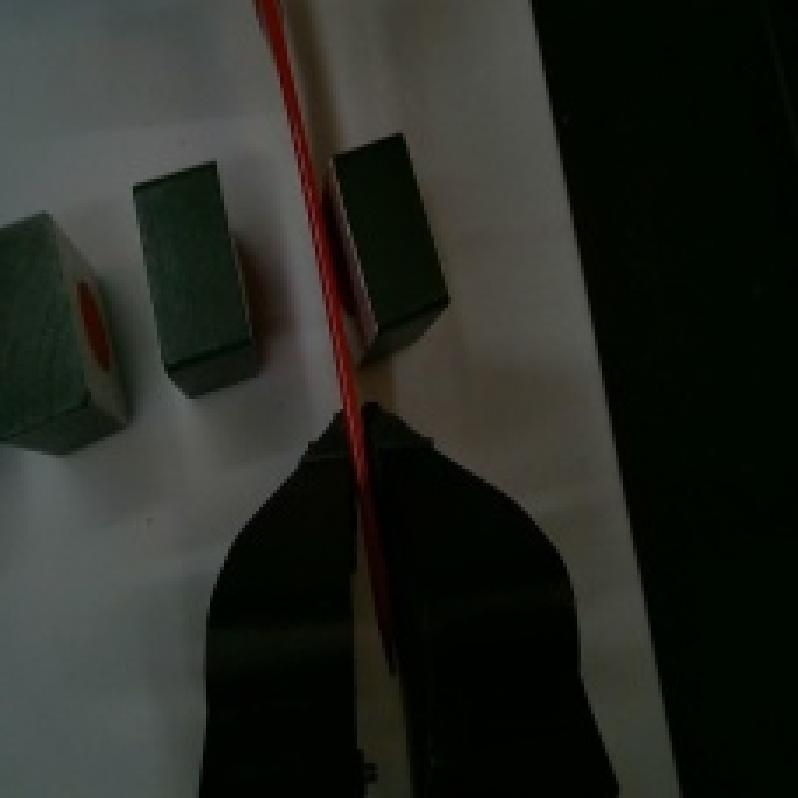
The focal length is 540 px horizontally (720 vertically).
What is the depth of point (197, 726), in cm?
13.9
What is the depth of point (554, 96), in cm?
17.8
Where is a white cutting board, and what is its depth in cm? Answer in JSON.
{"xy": [113, 61], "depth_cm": 16.7}
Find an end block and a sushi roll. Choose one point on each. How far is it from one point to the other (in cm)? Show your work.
End block: pixel (397, 236), depth ≈ 12.1 cm
Sushi roll: pixel (204, 281), depth ≈ 11.9 cm
Offset in the image plane ≈ 4.3 cm
Depth offset = 12.1 − 11.9 = 0.2 cm
Total distance = √(offset in the image plane² + depth offset²) = √(4.3² + 0.2²) = 4.3 cm
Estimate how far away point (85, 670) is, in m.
0.14
